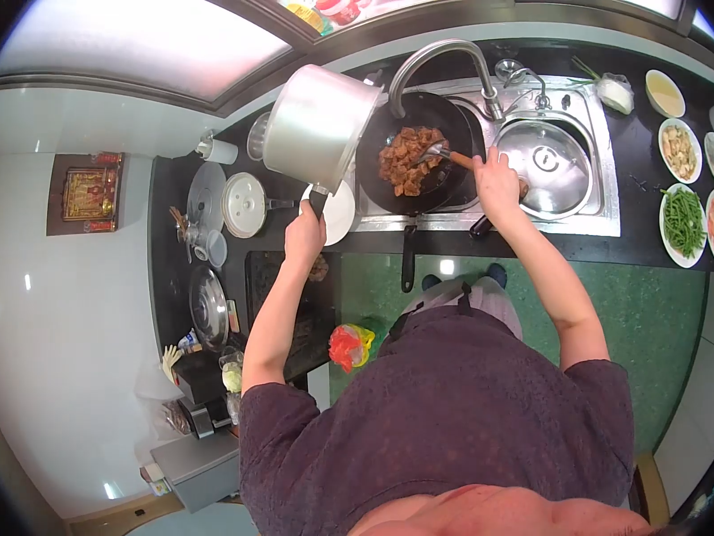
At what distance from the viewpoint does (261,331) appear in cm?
44.4

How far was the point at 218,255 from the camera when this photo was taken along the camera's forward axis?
130.2 centimetres

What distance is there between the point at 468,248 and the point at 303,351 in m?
1.243

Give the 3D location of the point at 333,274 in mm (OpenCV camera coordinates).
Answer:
(-158, 41, 1876)

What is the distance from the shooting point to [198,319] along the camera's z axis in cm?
147.3

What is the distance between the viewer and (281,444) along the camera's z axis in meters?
0.241

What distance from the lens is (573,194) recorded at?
22.83 inches

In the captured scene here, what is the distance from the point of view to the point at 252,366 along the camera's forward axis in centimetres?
41.4

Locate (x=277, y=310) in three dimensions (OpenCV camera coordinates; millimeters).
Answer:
(-137, 73, 456)

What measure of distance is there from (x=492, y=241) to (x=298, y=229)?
0.464 metres

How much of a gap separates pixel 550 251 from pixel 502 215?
0.331 ft

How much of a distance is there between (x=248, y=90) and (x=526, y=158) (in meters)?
0.965

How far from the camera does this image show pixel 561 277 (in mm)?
321

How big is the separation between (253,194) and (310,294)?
1.022 meters

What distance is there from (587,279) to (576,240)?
3.070ft

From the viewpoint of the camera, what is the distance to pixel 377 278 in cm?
178.4

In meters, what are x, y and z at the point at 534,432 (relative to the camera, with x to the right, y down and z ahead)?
(0.158, 0.149, 0.175)

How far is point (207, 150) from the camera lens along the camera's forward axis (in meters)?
1.085
